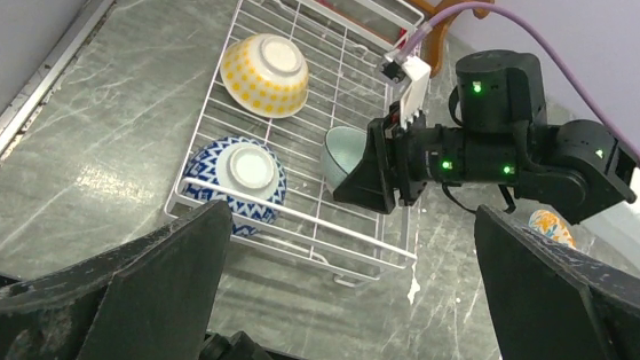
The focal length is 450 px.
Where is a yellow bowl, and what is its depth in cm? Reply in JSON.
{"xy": [262, 68], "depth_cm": 54.0}
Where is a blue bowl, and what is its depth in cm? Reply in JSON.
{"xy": [207, 165], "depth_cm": 46.0}
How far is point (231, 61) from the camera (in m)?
0.550
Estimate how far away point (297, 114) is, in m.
0.656
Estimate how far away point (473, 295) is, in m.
0.685
